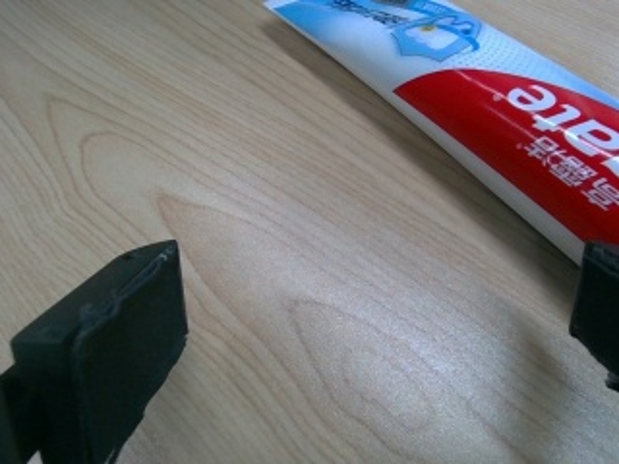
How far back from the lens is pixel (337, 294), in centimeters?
About 11.7cm.

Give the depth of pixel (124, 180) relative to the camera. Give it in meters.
About 0.144m.

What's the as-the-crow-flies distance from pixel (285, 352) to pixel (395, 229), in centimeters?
About 4.8cm.

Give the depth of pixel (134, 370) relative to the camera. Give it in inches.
About 2.7in.

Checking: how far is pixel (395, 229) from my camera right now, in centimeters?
About 12.5cm.

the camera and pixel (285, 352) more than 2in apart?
Yep.

